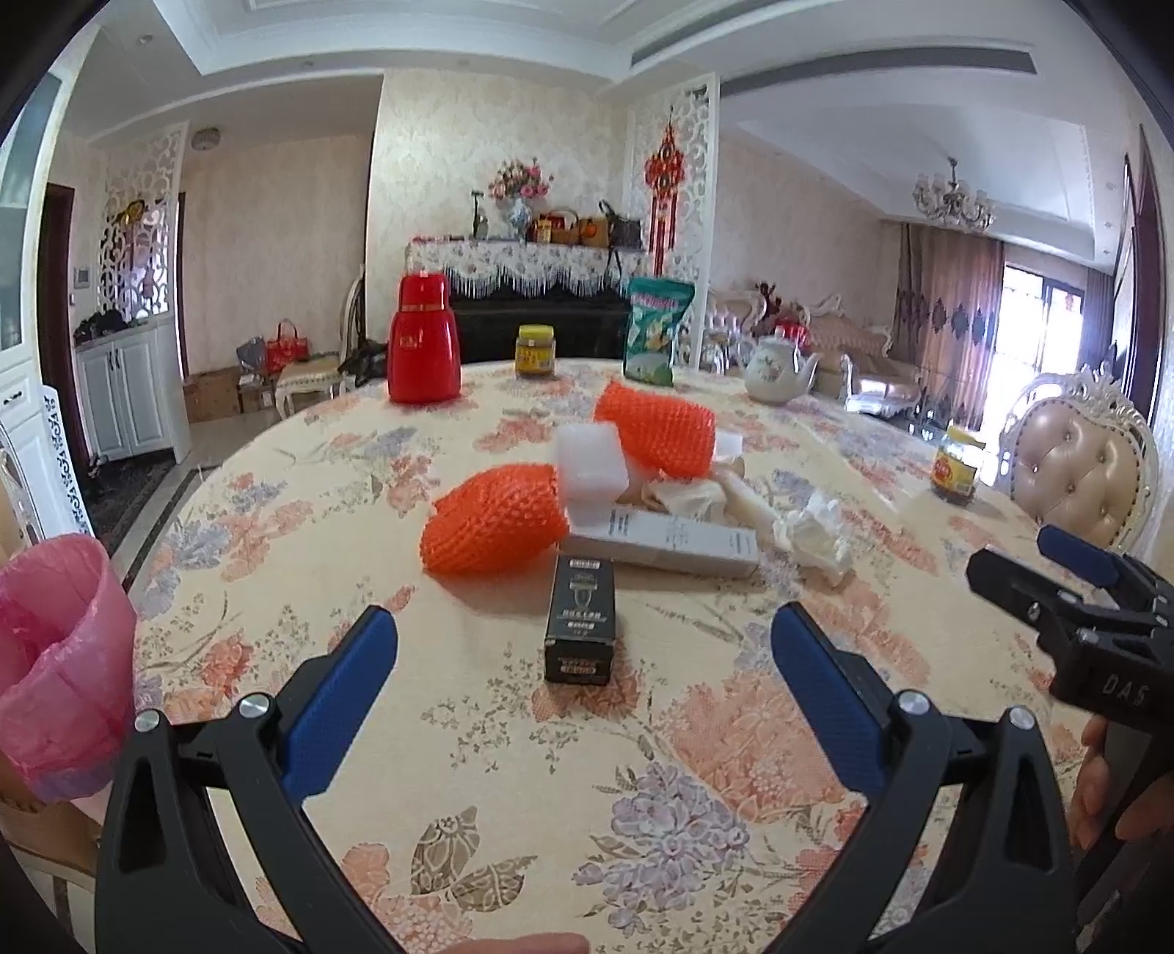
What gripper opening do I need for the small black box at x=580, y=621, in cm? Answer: Approximately 3.8 centimetres.
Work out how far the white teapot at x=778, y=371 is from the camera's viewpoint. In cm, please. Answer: Approximately 87.4 centimetres.
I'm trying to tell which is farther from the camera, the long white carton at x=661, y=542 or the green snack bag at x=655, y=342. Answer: The green snack bag.
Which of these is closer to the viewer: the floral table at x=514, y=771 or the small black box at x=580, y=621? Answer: The floral table.
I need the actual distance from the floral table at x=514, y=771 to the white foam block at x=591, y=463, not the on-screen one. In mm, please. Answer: Approximately 232 millimetres.
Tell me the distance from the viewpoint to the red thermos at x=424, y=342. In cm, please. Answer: Approximately 70.8 centimetres.
